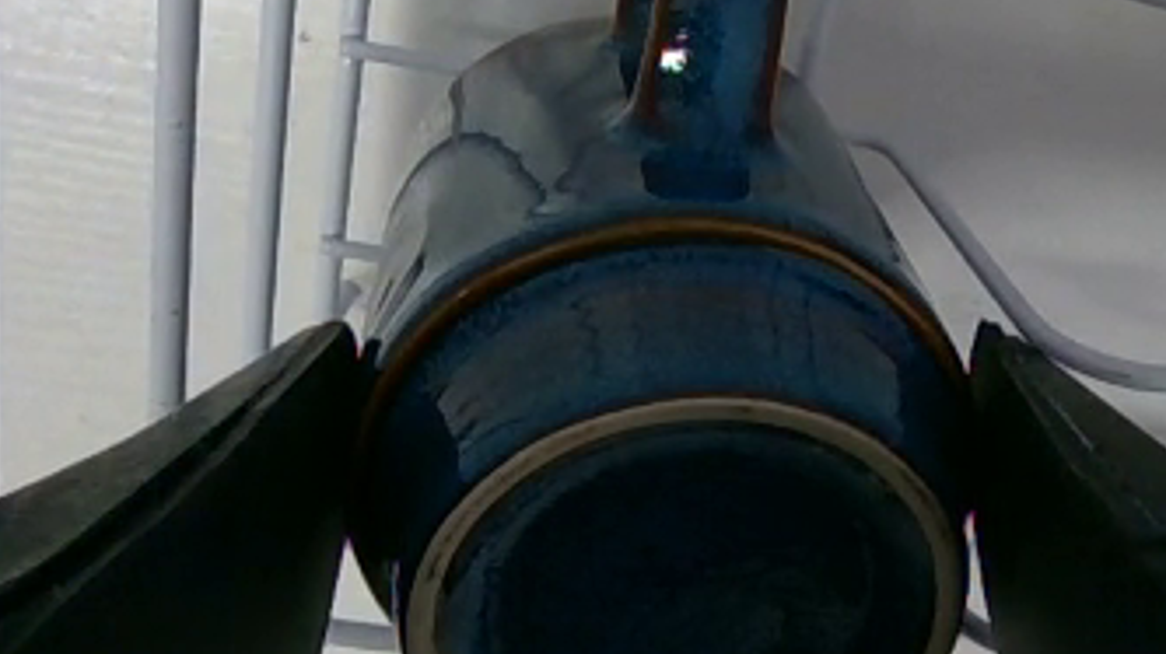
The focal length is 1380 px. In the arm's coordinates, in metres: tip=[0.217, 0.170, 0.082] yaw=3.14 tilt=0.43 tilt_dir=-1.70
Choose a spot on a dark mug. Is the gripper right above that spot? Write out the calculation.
Dark mug: pixel (656, 526)
Spot straight below the gripper: (661, 365)
Offset right in the image ≈ -0.001 m
Offset up in the image ≈ 0.005 m (measured parallel to the ground, though from here the point appears below the landing spot)
Image right, in the arm's axes = (cos(yaw), sin(yaw)) = (cos(3.14), sin(3.14)) = (-1.000, 0.002)
Image up, in the arm's axes = (-sin(yaw), cos(yaw)) = (-0.002, -1.000)
Move = offset right × image right + offset up × image up = -0.001 × (-1.000, 0.002) + 0.005 × (-0.002, -1.000) = (0.001, -0.005) m
Target = tip + move = (0.217, 0.170) + (0.001, -0.005) = (0.218, 0.165) m
Length of the move = √(0.001² + (-0.005)²) = 0.005 m
Lined up (within 0.02 m)? 0.005 < 0.02, so yes
